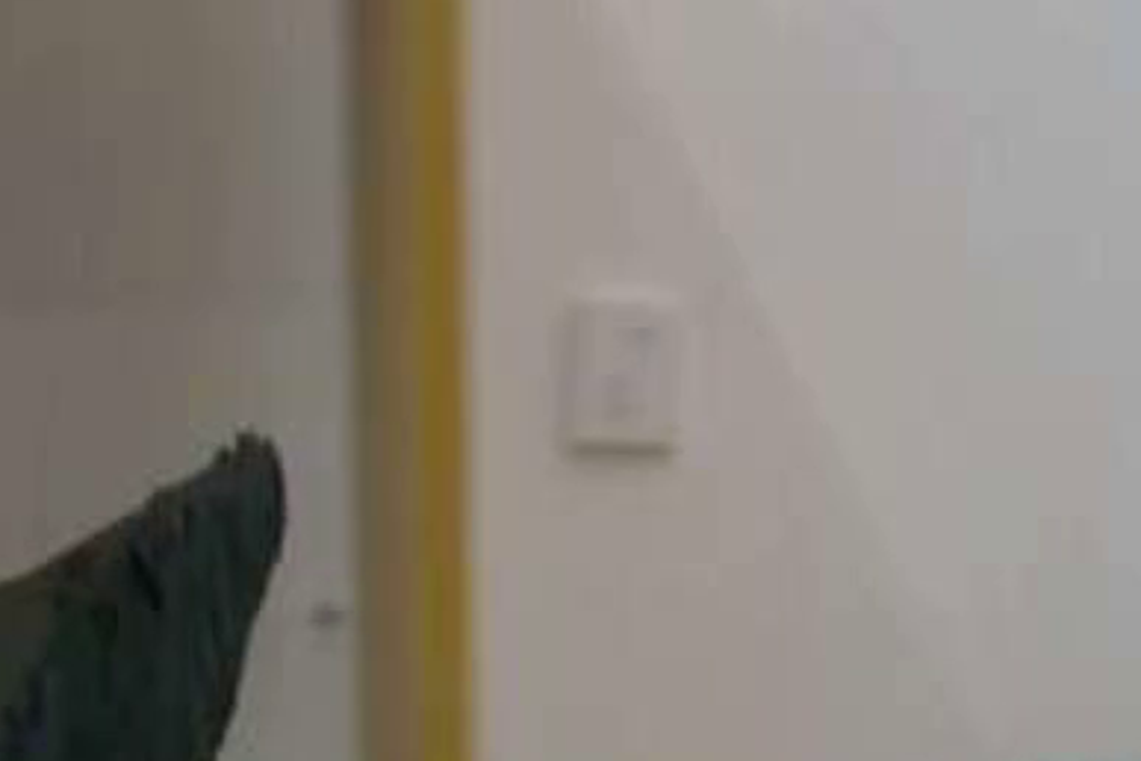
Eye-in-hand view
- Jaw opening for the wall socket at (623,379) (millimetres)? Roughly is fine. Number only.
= 89
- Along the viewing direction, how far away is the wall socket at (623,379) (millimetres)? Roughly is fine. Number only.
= 1117
